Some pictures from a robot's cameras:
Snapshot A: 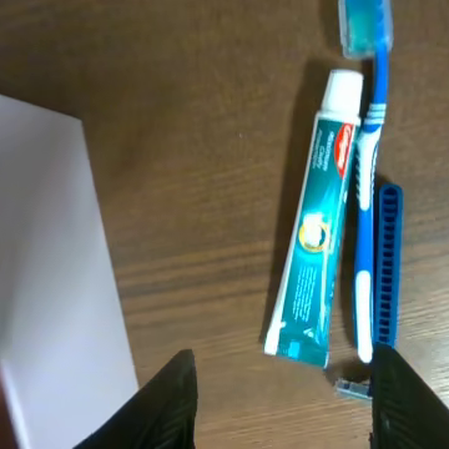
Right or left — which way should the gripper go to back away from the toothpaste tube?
left

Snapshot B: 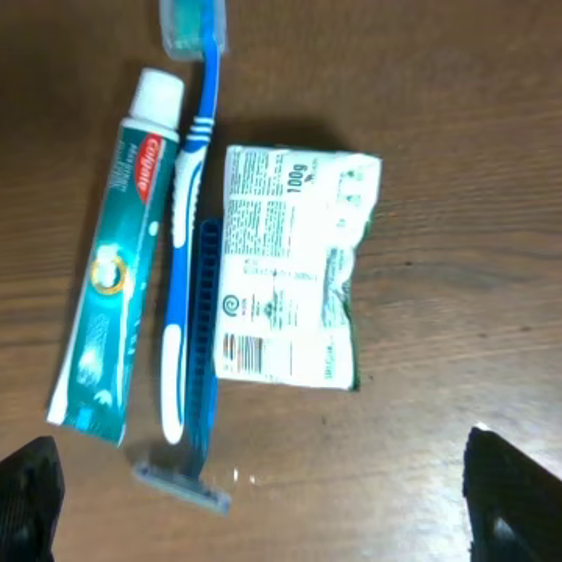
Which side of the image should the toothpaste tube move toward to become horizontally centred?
right

